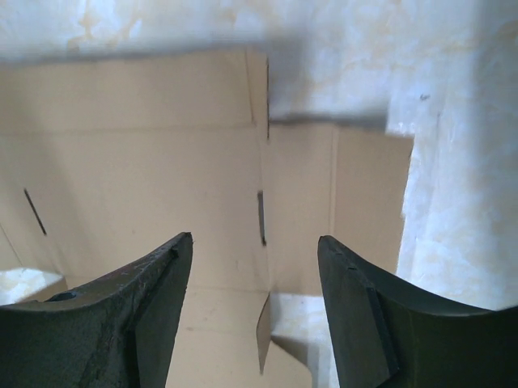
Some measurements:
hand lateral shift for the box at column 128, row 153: left by 0.120 m
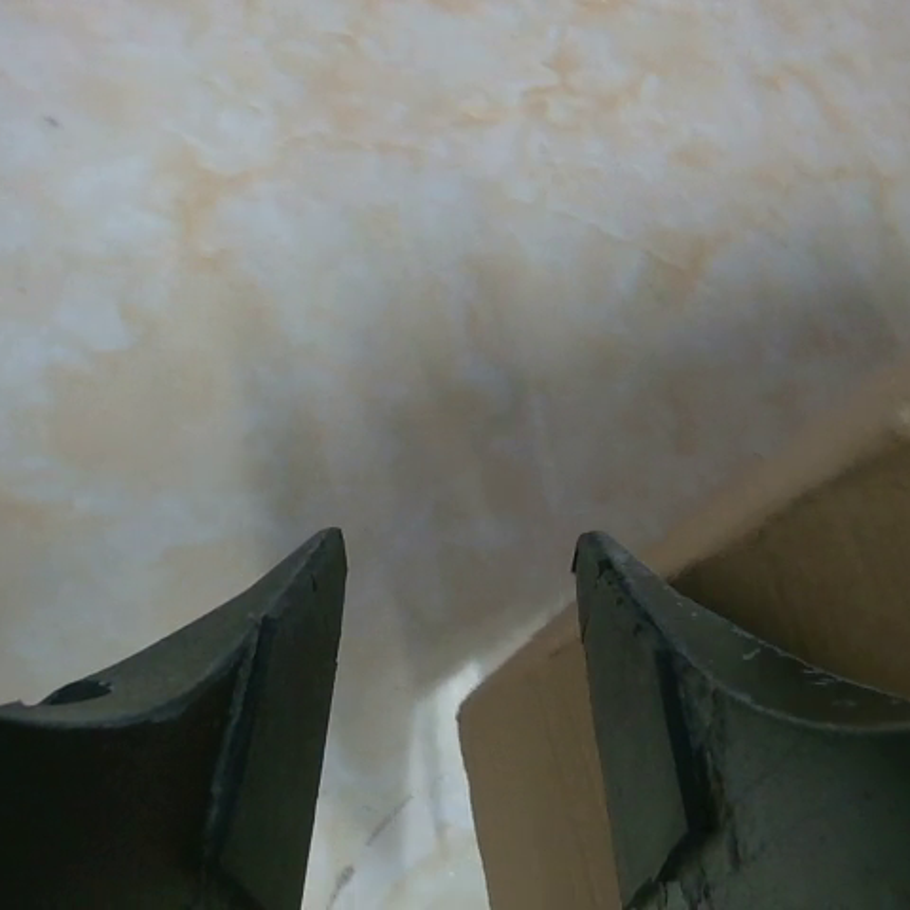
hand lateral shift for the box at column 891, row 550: right by 0.062 m
